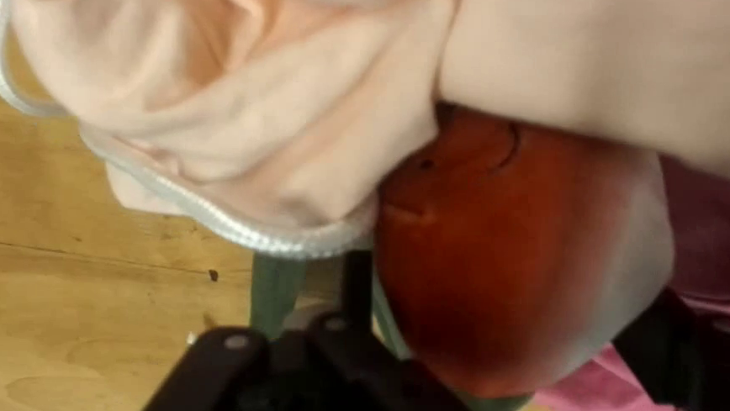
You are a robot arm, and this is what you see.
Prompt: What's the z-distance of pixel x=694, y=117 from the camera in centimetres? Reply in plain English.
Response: Its depth is about 11.6 centimeters.

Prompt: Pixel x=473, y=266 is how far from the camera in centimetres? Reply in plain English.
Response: Maybe 12.8 centimeters.

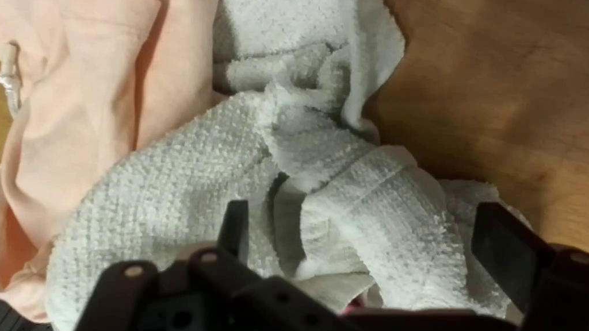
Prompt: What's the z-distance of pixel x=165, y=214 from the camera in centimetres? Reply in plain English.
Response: Its depth is about 17.1 centimeters.

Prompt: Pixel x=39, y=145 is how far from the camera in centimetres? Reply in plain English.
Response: Maybe 22.0 centimeters.

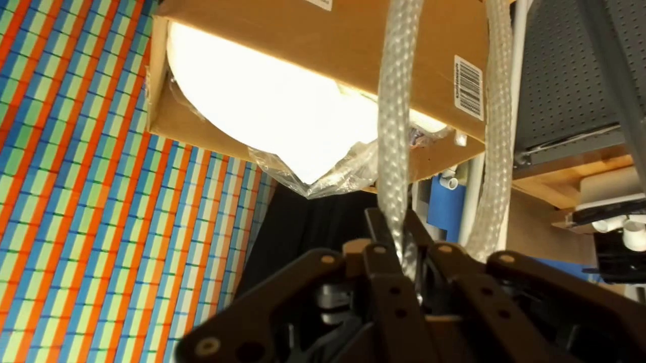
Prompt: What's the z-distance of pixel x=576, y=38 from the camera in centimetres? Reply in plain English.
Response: Its depth is about 105.4 centimeters.

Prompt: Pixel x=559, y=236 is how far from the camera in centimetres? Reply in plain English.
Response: Maybe 159.7 centimeters.

